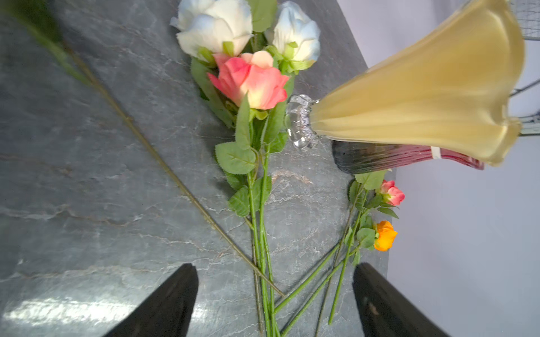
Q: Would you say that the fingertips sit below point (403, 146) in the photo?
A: yes
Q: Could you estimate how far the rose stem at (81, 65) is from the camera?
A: approx. 5.8 inches
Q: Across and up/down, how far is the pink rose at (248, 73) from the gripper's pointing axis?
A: left 0.9 inches, up 3.1 inches
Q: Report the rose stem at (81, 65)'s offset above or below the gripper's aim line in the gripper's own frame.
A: up 3.4 inches
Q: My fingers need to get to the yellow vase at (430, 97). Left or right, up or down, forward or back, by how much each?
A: right 5.5 inches, up 2.5 inches, forward 4.4 inches
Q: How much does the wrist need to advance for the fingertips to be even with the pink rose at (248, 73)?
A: approx. 5.8 inches
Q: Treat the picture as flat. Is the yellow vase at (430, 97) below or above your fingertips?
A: above
